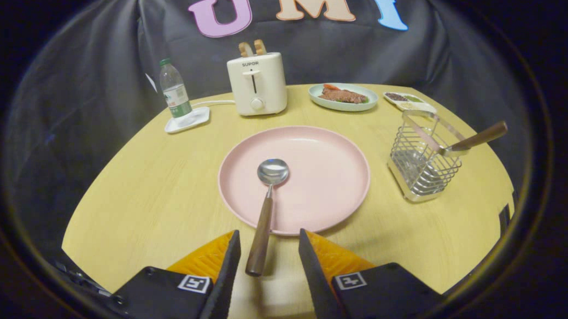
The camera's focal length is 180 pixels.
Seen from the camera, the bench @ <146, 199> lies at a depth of 23.3 cm.
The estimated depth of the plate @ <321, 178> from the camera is 24.7 cm.
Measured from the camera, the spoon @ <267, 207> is 17.9 cm away.
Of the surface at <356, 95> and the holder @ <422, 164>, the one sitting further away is the surface at <356, 95>.
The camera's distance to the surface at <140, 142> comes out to 41.6 cm.
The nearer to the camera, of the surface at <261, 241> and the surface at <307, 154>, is the surface at <261, 241>.
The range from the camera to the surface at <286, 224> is 19.0 cm.
